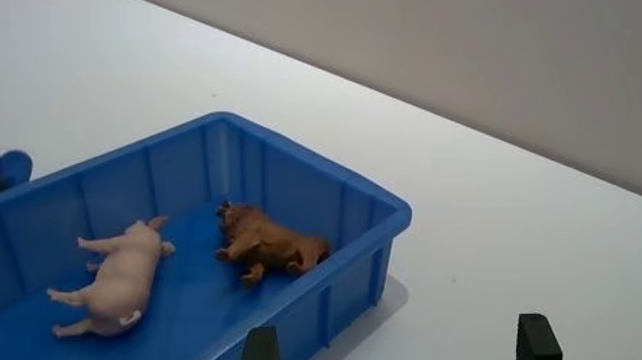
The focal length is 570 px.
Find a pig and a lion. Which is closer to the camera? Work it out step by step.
Pig: pixel (117, 278), depth ≈ 32.8 cm
Lion: pixel (268, 243), depth ≈ 37.0 cm
Compare the depths: 32.8 < 37.0
Answer: pig
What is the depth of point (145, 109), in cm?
55.9
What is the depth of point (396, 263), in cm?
41.1
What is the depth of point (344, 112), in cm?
58.9
